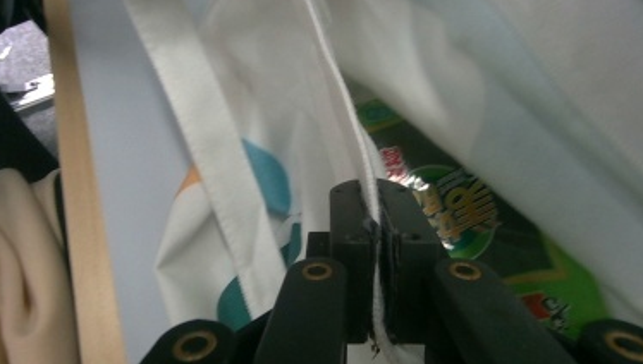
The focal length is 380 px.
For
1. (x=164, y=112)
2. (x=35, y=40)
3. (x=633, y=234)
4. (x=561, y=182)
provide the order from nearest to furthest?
1. (x=633, y=234)
2. (x=561, y=182)
3. (x=164, y=112)
4. (x=35, y=40)

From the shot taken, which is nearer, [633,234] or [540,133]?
[633,234]

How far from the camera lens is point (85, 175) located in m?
0.250

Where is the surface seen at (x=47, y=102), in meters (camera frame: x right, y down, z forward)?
(-0.804, -0.234, 1.127)

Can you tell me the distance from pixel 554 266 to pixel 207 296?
0.153 metres

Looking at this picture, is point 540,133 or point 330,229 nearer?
point 330,229

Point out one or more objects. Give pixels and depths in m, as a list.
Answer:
- green snack packet [480, 234]: 0.165 m

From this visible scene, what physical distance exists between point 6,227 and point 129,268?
0.621ft

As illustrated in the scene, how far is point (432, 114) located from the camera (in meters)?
0.174

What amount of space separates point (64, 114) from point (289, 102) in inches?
7.22

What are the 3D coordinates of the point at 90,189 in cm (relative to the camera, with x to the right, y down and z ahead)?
(-14.9, 0.5, 24.6)

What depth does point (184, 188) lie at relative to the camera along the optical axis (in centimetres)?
18.2

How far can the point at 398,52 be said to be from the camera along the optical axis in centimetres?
17.7

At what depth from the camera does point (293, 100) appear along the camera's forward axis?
0.191 m

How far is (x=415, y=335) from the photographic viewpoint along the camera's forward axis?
2.98 inches

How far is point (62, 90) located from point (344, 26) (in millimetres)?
219

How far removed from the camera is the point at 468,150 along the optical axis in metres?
0.172

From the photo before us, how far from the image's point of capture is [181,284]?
0.169 m
